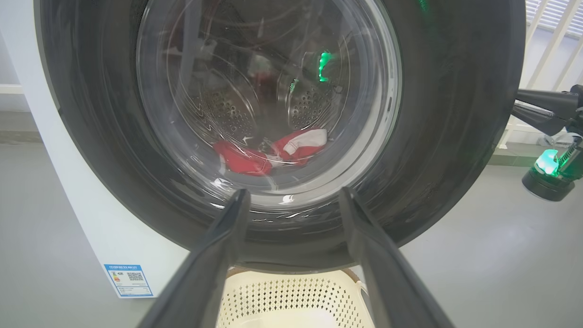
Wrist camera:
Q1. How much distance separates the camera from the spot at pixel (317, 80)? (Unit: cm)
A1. about 35.6cm

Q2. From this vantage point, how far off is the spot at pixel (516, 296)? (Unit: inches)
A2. about 23.0in

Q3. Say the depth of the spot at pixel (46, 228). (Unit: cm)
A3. about 64.2cm

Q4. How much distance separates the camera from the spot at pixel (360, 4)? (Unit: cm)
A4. about 27.1cm

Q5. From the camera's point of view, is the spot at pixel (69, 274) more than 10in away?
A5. yep

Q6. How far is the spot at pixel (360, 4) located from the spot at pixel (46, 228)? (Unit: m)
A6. about 0.966m

